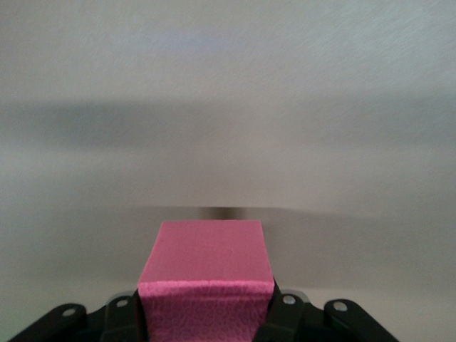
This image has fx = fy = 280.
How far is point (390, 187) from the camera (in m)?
0.184
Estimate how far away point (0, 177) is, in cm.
20.8
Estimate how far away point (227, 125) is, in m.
0.180
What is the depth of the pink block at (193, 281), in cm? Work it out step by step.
True size ≈ 5.6 cm
Edge pixels: (139, 281), (273, 281)
Apparent size = 273 - 139 = 134 px
Depth = focal length · true size / apparent size = 280 · 5.6 / 134 = 11.7 cm
